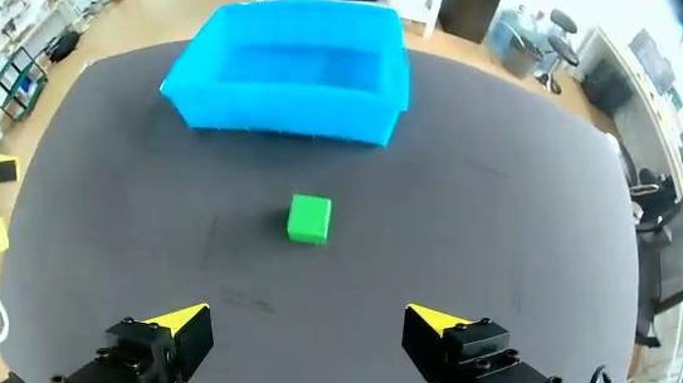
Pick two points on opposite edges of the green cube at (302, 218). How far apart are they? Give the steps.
Real size ≈ 3.2 cm
Endpoints: (287, 216), (329, 222)
Size in the image = √((329 − 287)² + (222 − 216)²) = 42 px
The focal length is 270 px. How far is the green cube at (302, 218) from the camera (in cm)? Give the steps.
Depth = focal length × real size / size in the image = 270 × 3.2 / 42 = 20.6 cm
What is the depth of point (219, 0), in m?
1.538
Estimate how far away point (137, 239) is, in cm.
22.7
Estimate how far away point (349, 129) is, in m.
0.238
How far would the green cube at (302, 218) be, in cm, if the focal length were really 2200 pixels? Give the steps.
Depth = focal length × real size / size in the image = 2200 × 3.2 / 42 = 167.6 cm
